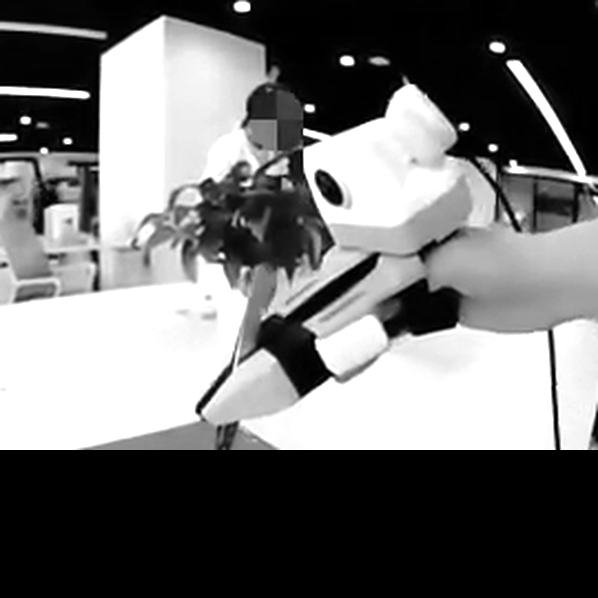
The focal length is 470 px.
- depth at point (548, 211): 526 cm
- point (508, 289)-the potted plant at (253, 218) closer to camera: point (508, 289)
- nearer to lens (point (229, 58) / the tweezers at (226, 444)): the tweezers at (226, 444)
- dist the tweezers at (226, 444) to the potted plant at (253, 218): 52 cm
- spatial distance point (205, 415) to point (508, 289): 17 cm
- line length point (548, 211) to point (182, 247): 557 cm
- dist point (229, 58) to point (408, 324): 346 cm
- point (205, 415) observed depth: 21 cm
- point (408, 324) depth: 25 cm
